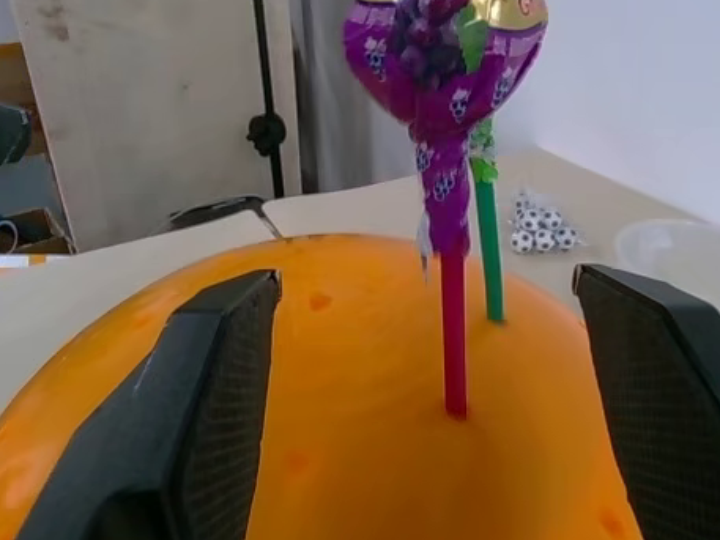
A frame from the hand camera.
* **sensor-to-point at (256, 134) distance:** 1092mm.
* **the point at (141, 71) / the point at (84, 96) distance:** 92mm.
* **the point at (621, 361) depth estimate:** 86mm.
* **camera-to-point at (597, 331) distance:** 96mm.
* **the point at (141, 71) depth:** 978mm.
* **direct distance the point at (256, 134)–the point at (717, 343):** 1076mm.
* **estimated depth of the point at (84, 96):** 954mm.
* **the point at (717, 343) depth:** 69mm.
